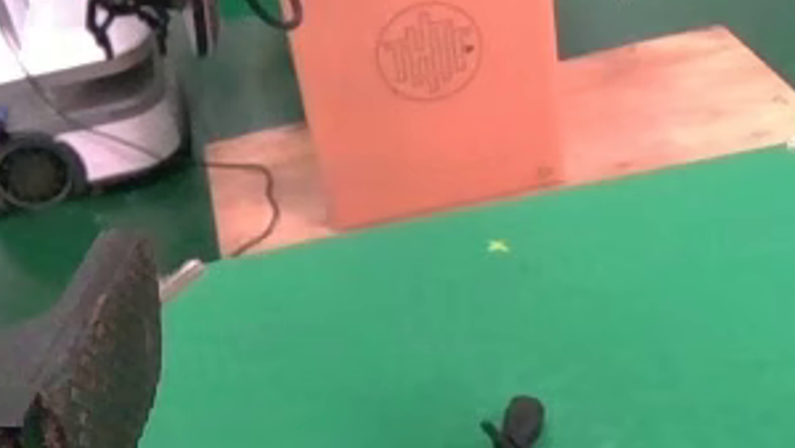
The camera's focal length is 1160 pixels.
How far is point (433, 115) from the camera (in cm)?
160.3
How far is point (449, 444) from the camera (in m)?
0.67
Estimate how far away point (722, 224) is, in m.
0.79
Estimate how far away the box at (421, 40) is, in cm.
153.9
